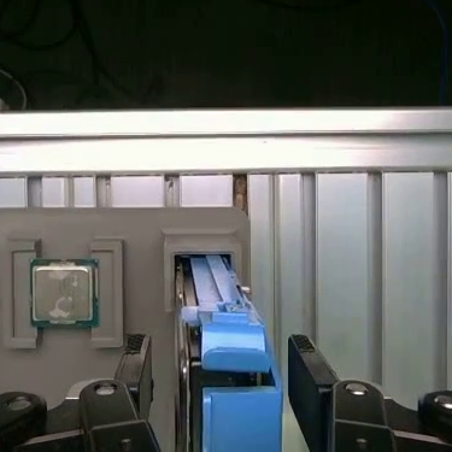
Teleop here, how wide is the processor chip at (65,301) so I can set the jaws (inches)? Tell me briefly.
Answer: The width across the processor chip at (65,301) works out to 1.4 inches.
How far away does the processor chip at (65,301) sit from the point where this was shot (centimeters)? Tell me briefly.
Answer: The distance from the camera to the processor chip at (65,301) is 25.8 centimeters.
